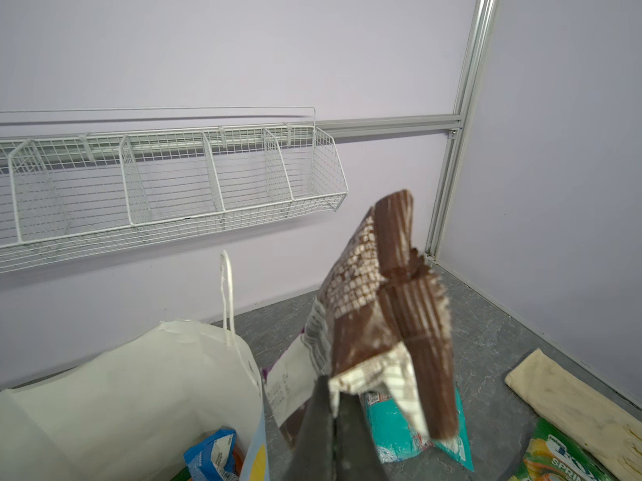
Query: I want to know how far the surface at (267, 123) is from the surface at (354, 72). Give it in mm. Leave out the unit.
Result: 215
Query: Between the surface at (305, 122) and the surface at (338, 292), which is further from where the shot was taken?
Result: surface at (305, 122)
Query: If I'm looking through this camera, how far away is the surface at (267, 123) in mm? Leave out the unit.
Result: 527
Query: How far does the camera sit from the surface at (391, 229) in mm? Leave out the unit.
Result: 77
